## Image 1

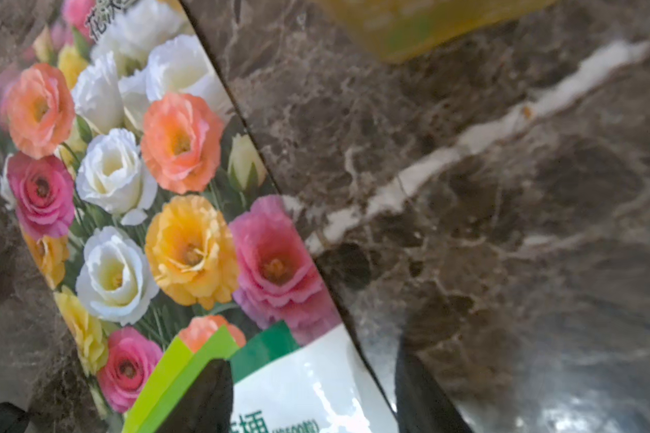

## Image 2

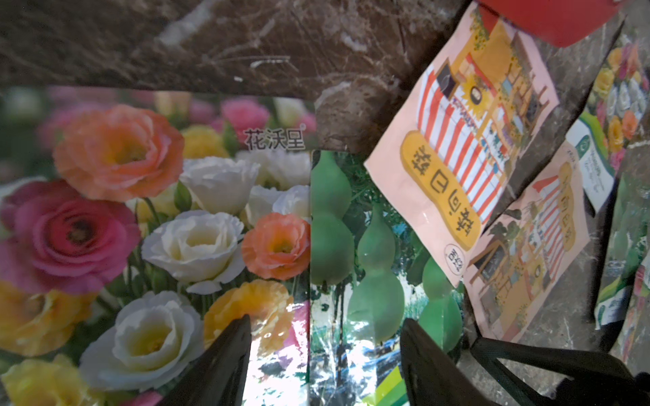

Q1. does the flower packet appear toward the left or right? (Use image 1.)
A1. left

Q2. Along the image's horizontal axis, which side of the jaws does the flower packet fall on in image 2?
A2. right

